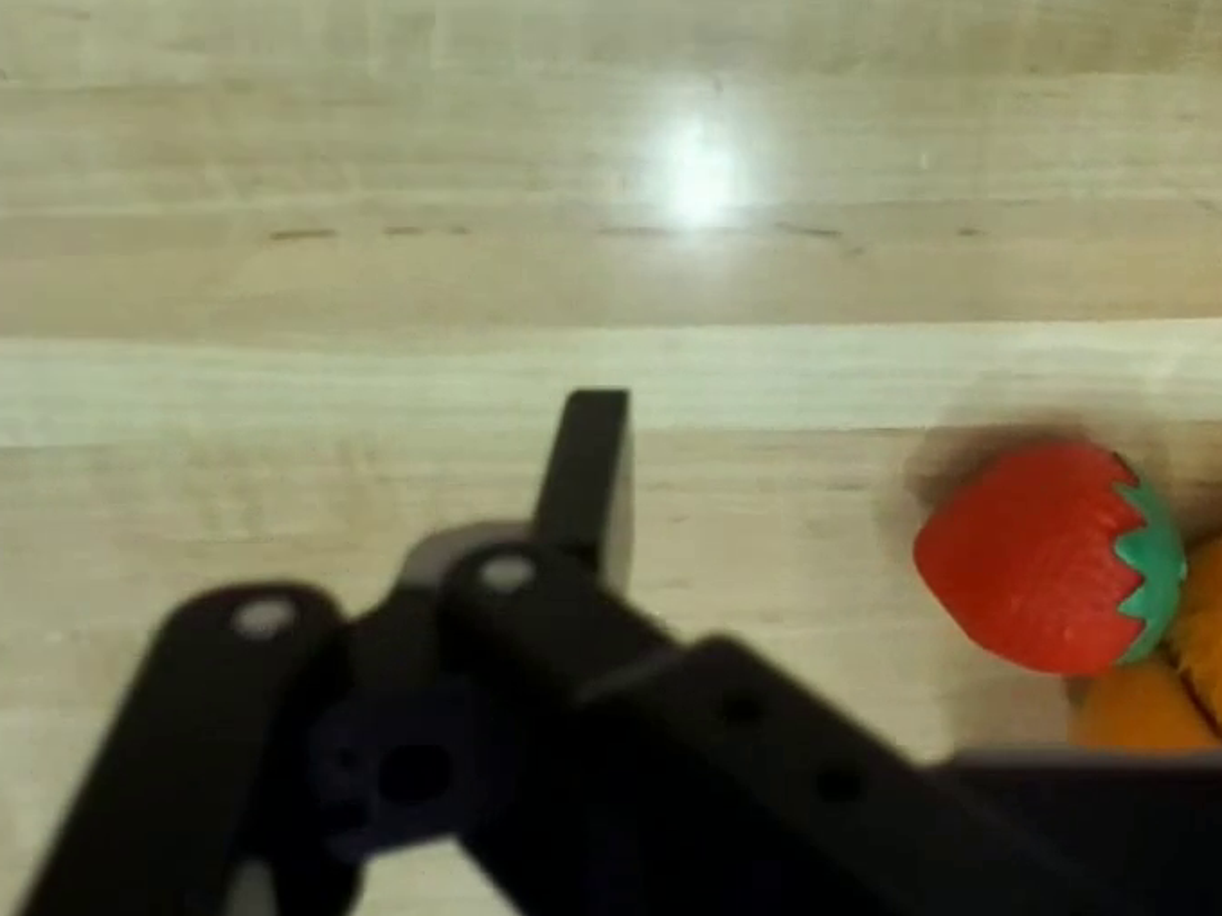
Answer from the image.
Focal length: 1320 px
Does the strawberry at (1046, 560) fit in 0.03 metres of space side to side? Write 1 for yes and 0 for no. 0
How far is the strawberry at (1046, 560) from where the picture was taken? Approx. 0.247 metres
